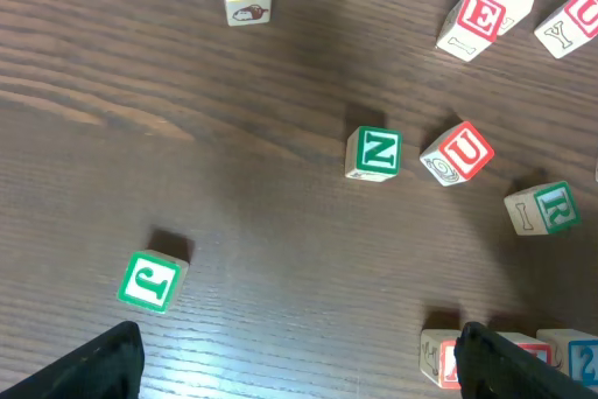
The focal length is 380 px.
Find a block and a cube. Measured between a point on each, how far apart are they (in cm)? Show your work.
Block: pixel (458, 155), depth: about 25.0 cm
Cube: pixel (155, 273), depth: about 22.3 cm
Offset in the image plane: about 20.4 cm
Depth offset = 25.0 - 22.3 = 2.7 cm
Straight-line distance = sqrt(offset in the image plane^2 + depth offset^2) = sqrt(20.4^2 + 2.7^2) = 20.6 cm
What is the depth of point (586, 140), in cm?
29.5
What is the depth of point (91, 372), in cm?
7.5
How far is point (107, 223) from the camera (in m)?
0.251
